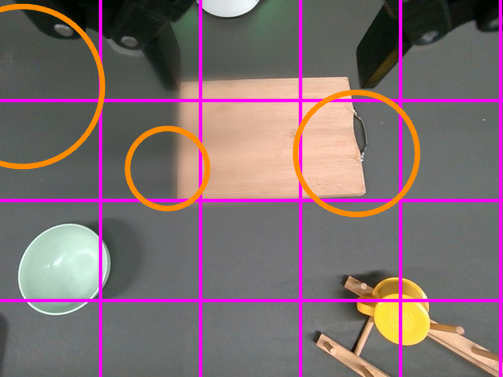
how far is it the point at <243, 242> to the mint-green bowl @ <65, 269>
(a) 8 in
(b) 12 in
b
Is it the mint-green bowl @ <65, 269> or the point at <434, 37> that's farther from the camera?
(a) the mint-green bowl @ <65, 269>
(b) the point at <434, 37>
a
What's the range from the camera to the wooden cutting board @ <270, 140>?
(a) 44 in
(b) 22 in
b
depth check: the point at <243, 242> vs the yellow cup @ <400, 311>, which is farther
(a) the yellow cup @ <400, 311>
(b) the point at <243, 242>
b
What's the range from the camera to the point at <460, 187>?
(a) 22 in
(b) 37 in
a
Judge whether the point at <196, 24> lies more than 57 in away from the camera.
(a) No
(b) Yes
a
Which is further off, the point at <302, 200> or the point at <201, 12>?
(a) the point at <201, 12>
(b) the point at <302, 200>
a
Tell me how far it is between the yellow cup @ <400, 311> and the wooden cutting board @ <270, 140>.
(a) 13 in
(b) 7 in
a
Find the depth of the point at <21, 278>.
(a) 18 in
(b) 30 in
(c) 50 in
a
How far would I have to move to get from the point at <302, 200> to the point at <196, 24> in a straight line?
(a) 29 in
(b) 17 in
b
